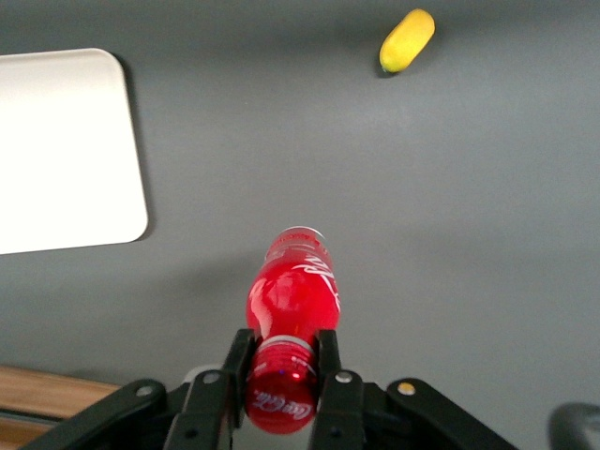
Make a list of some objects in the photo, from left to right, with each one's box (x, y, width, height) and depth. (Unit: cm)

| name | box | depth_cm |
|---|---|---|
| white tray | [0, 49, 147, 205] | 50.2 |
| yellow plastic fruit | [380, 9, 55, 64] | 44.9 |

